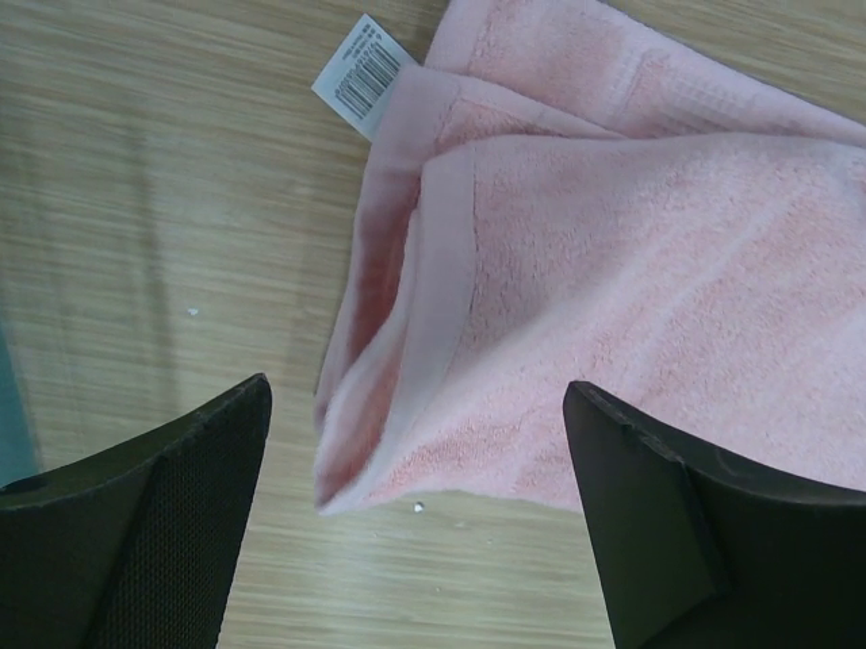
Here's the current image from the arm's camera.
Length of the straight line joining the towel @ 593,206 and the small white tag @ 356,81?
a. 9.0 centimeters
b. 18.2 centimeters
a. 9.0 centimeters

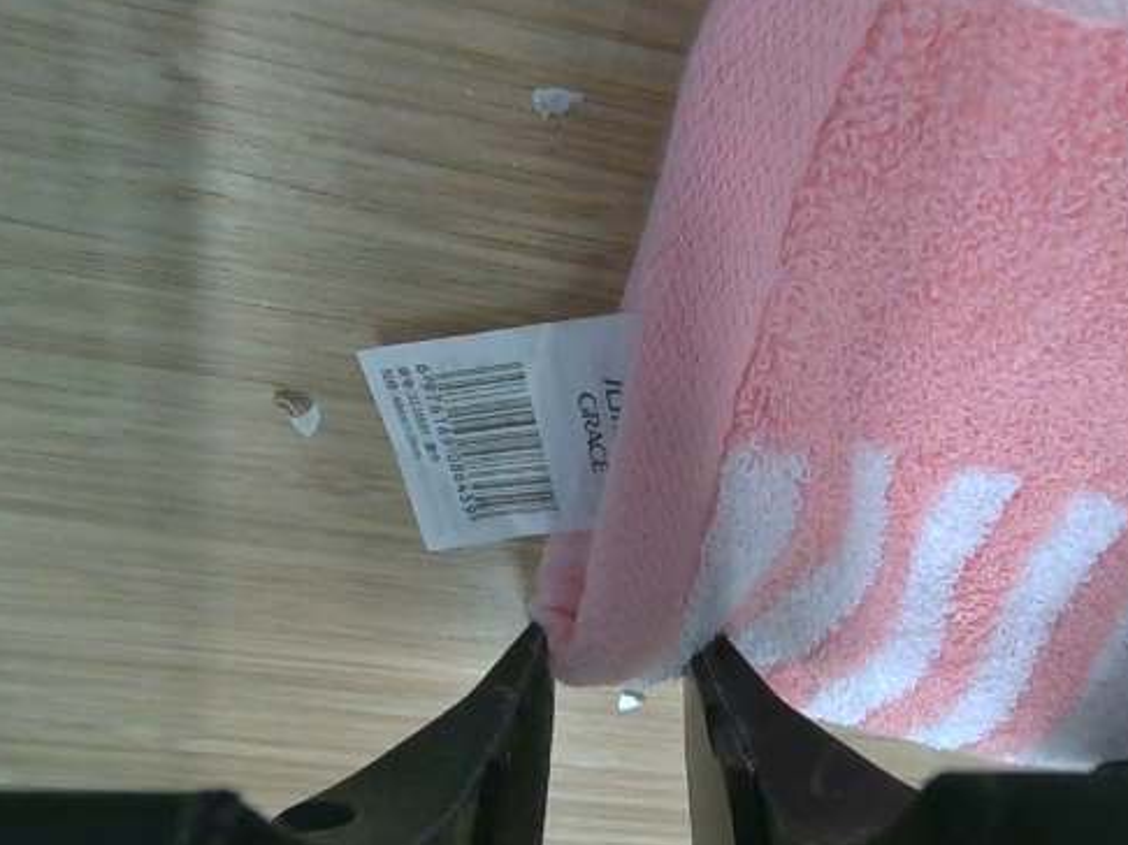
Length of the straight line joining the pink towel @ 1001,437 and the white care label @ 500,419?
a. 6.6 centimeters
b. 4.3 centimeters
a. 6.6 centimeters

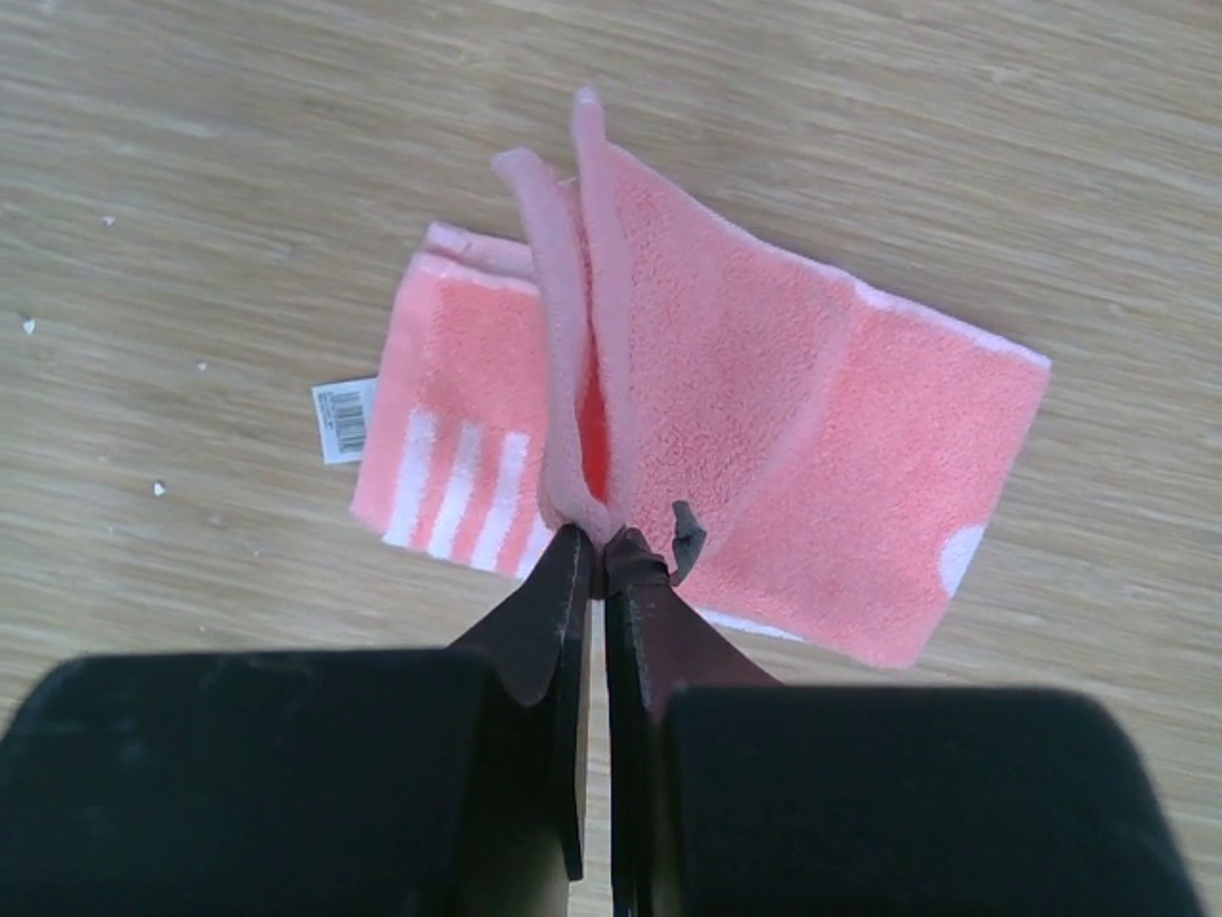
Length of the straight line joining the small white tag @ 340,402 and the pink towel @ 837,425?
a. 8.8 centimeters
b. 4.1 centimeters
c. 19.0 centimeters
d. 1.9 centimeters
c. 19.0 centimeters

